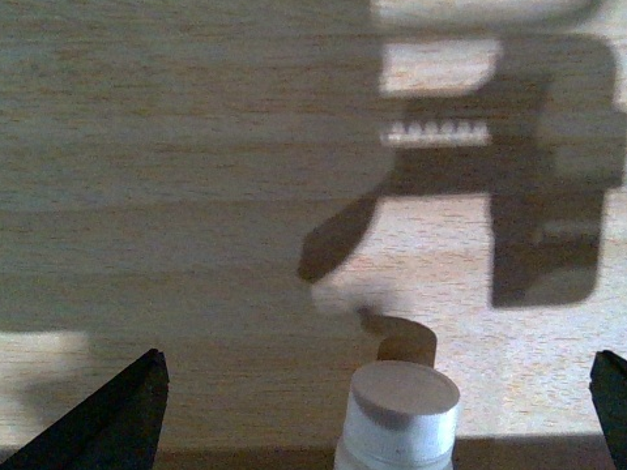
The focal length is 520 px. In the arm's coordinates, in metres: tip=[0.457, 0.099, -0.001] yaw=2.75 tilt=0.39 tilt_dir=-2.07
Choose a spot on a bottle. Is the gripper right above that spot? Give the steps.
Bottle: pixel (396, 458)
Spot straight below the gripper: (358, 324)
Offset right in the picture ≈ 0.007 m
Offset up in the picture ≈ -0.025 m
Picture right, in the arm's axes = (cos(yaw), sin(yaw)) = (cos(2.75), sin(2.75)) = (-0.924, 0.382)
Picture up, in the arm's axes = (-sin(yaw), cos(yaw)) = (-0.382, -0.924)
Move = offset right × picture right + offset up × picture up = 0.007 × (-0.924, 0.382) + (-0.025) × (-0.382, -0.924) = (0.003, 0.026) m
Goal = tip + move = (0.457, 0.099) + (0.003, 0.026) = (0.460, 0.125) m
Length of the move = √(0.003² + 0.026²) = 0.026 m
Lined up (within 0.02 m)? 0.026 ≥ 0.02, so no
